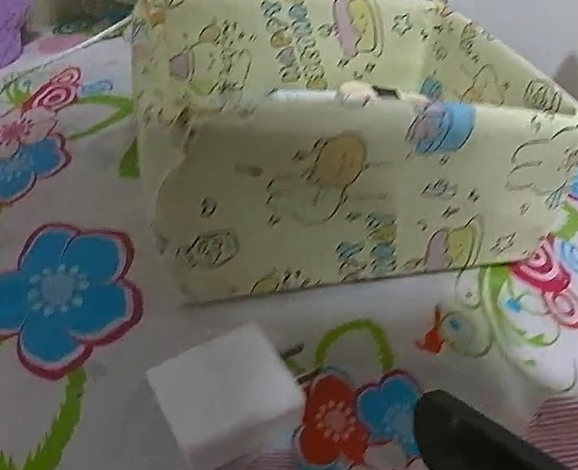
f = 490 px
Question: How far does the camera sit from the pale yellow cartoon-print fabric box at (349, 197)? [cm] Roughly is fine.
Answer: 18cm

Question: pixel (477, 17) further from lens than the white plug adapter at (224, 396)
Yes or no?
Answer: yes

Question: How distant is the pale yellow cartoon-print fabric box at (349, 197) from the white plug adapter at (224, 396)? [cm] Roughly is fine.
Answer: 9cm

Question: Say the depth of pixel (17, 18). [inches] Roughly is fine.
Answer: 16in

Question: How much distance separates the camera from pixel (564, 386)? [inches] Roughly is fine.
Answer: 8in

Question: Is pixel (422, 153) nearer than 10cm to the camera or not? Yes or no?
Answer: no

